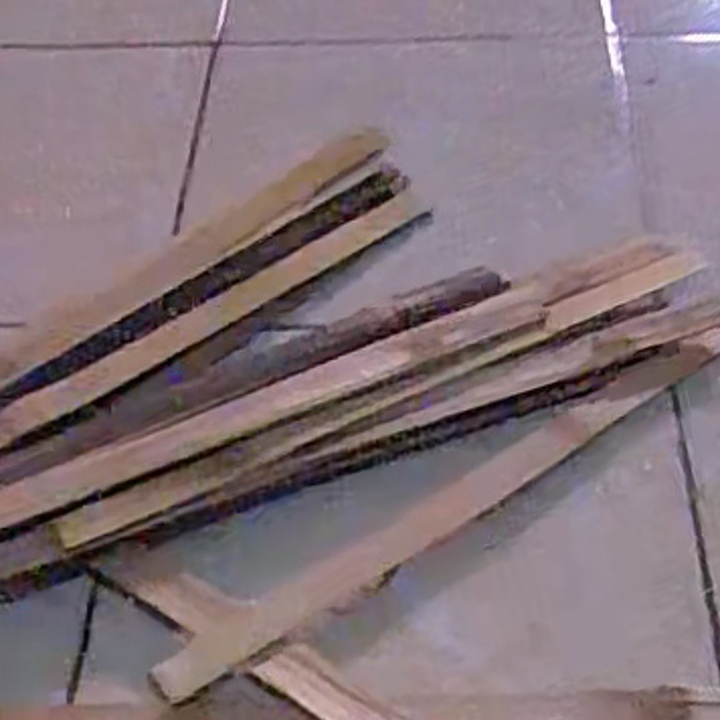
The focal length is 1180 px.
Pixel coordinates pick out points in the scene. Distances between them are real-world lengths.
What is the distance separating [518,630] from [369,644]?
7.0 cm

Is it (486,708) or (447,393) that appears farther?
(447,393)

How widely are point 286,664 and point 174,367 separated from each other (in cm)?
18.5

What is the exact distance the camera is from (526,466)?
2.013 ft

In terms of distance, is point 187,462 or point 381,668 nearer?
point 381,668

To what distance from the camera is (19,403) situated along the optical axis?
2.050ft

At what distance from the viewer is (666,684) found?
529 millimetres

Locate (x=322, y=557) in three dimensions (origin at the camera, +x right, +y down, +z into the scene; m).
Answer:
(-0.018, 0.096, 0.578)

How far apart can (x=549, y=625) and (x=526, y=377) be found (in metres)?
0.140

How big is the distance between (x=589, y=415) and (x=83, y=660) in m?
0.285

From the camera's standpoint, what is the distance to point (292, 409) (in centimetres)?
60.6

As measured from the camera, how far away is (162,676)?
1.777 feet

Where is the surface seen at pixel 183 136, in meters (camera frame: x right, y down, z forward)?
(-0.112, -0.141, 0.743)

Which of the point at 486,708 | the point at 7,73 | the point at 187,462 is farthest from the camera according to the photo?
the point at 7,73

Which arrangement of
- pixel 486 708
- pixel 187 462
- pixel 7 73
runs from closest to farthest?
1. pixel 486 708
2. pixel 187 462
3. pixel 7 73

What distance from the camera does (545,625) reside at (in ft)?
1.819

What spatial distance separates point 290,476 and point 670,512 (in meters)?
0.191

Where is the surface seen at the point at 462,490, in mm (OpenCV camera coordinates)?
(52, 66, 603)

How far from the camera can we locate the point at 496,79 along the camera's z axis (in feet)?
2.206

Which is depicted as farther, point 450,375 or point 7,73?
point 7,73

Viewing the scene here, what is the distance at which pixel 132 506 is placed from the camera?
0.583m

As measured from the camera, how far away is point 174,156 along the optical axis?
0.751 metres

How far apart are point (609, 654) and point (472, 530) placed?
90 millimetres
